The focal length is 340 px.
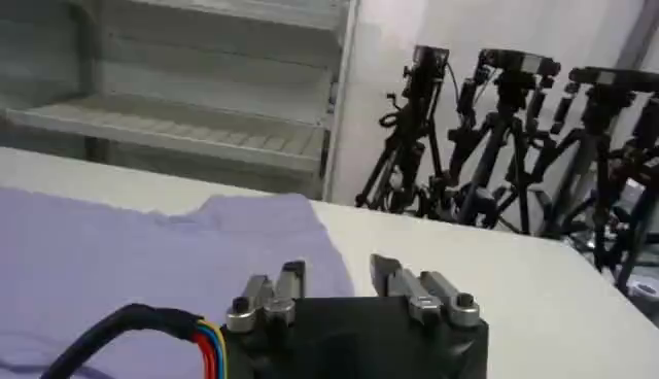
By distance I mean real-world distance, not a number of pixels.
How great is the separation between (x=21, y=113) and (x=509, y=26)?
166.0 cm

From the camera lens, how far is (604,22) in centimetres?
128.5

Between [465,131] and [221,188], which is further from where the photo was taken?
[465,131]

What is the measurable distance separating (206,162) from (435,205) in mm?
852

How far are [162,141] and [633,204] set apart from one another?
1413 mm

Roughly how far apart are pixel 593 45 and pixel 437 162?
0.871m

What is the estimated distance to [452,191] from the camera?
3.530ft

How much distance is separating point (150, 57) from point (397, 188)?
1003mm

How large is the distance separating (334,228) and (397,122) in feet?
2.026

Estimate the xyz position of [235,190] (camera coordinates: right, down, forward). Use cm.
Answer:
(-16.2, -1.0, 56.2)

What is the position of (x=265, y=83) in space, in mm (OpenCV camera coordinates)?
(-247, -404, 1228)

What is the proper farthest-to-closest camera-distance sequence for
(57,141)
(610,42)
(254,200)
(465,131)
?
(610,42) → (57,141) → (465,131) → (254,200)

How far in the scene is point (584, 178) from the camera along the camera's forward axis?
1019 mm

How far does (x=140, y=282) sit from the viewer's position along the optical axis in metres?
0.338

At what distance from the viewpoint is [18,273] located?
32.6 centimetres

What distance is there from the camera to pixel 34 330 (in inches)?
10.73

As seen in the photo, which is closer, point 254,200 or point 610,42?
point 254,200

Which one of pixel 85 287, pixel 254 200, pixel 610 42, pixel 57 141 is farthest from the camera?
pixel 610 42

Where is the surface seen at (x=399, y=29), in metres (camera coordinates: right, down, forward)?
(0.228, -0.583, 1.188)

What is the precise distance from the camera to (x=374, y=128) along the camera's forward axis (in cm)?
125.1

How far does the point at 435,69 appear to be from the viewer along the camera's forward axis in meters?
0.843

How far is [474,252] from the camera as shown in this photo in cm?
48.7
